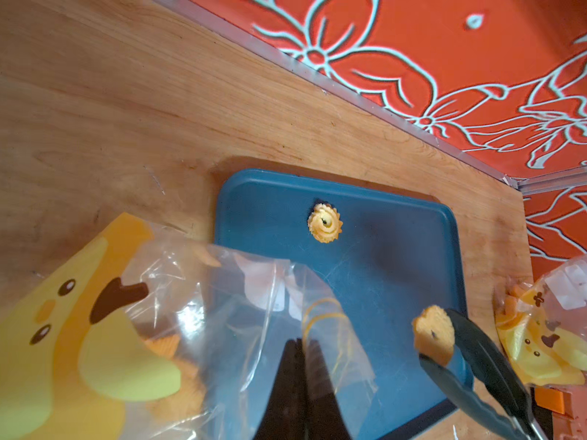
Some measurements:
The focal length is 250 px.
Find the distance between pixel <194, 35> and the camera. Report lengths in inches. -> 9
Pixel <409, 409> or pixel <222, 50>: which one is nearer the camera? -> pixel <222, 50>
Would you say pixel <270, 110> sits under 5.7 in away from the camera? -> No
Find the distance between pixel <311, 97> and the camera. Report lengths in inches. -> 11
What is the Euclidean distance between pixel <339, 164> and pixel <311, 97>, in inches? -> 3
